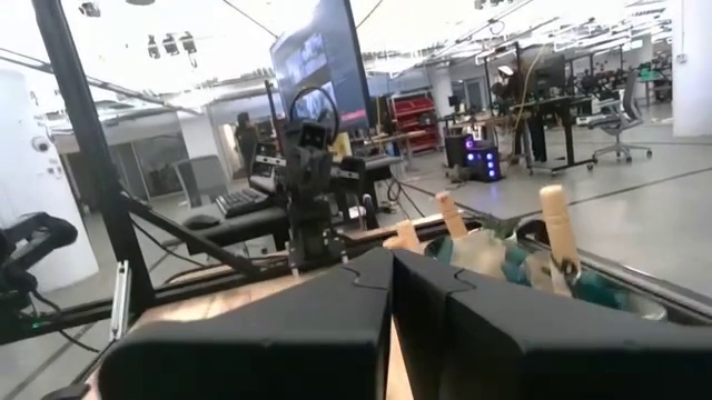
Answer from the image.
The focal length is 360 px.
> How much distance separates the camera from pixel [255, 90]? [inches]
196.8 in.
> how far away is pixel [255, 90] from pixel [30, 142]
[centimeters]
257.9 cm.
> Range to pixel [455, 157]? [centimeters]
562.3 cm.
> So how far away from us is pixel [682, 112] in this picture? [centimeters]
507.0 cm.
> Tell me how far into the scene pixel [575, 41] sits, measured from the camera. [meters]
5.159 m.
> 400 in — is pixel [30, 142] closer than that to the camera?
Yes.
